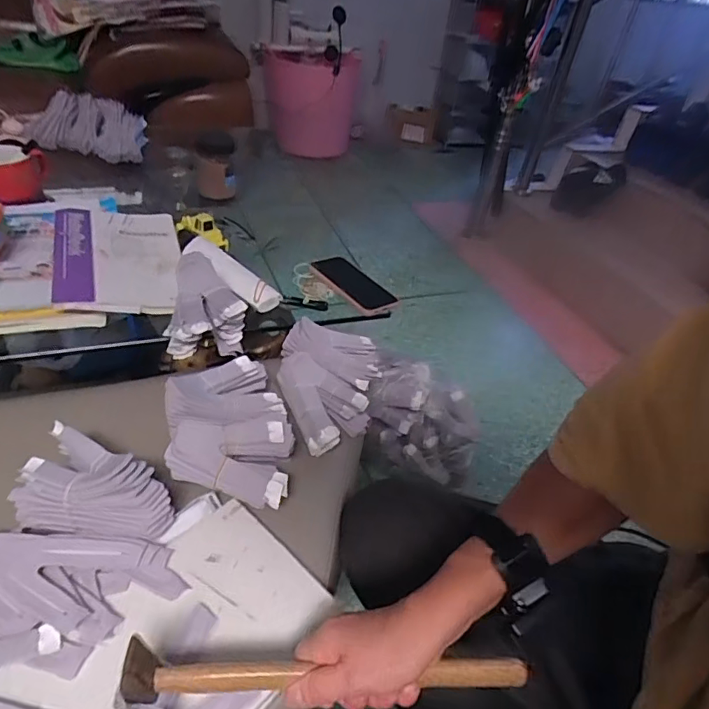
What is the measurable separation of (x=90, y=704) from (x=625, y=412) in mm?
448

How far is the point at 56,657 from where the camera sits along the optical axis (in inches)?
15.60

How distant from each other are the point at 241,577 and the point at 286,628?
2.46 inches

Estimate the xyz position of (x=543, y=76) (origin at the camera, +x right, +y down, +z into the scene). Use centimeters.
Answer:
(60.1, -88.4, 160.4)

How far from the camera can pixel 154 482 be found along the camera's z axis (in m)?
0.469

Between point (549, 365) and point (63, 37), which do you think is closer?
point (549, 365)

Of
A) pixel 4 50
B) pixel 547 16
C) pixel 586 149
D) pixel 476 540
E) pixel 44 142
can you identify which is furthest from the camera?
pixel 586 149

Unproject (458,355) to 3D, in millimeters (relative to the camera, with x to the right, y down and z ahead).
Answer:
(289, 3, 1402)

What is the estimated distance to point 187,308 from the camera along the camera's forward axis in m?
0.626

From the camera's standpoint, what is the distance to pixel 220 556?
1.579 feet

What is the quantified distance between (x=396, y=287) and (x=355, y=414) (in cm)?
101.0

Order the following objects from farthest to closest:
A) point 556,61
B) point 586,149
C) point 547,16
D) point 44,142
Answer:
point 586,149, point 556,61, point 547,16, point 44,142

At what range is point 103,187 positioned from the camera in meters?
1.259

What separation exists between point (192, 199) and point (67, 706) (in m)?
1.135

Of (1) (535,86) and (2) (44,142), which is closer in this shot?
(2) (44,142)

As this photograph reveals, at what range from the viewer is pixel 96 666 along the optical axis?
0.399m

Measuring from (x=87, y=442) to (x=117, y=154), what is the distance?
81.5 cm

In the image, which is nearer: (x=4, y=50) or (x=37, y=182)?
(x=37, y=182)

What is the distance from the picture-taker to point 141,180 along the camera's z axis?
1.235 meters

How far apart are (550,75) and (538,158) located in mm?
399

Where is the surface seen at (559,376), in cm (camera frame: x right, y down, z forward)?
(55.6, 6.0, 137.2)

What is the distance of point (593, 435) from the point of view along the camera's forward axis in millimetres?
355

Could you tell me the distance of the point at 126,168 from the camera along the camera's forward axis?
119.6 cm
